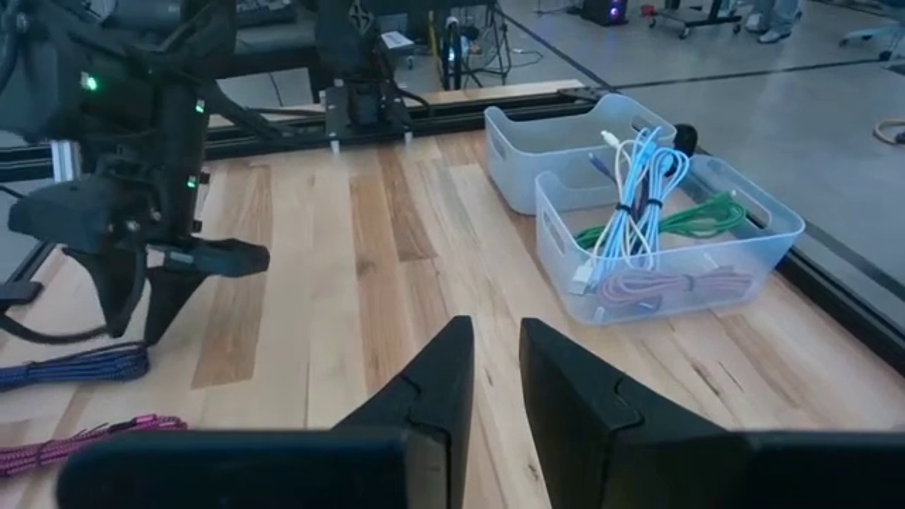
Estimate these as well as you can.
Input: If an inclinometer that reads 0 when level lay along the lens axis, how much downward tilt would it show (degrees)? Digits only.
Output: 39
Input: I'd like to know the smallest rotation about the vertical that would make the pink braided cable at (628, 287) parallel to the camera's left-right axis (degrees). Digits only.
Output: 8
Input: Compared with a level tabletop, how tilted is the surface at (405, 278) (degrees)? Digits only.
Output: 0
